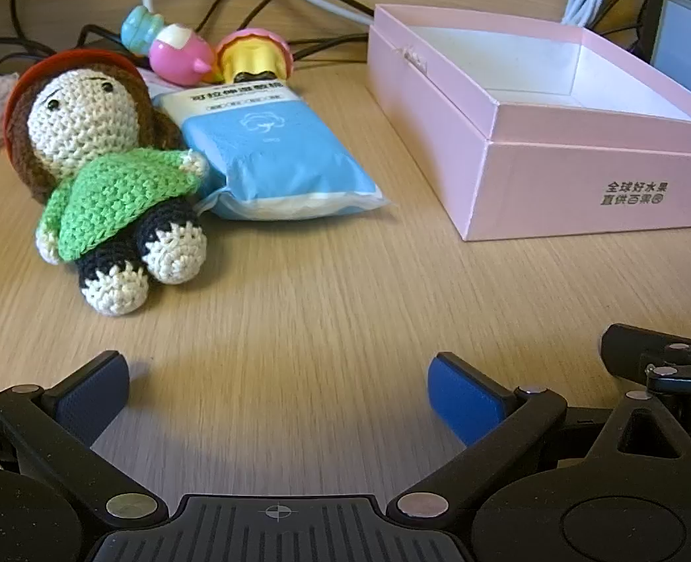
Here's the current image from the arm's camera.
which nearer point (559, 255) vs point (468, 39) ... point (559, 255)
direct distance the blue tissue pack at (282, 163)–point (49, 349) ... 0.12 meters
point (297, 281) depth from viewpoint ... 0.20 meters
depth order point (278, 248) vs point (49, 349) - farther ... point (278, 248)
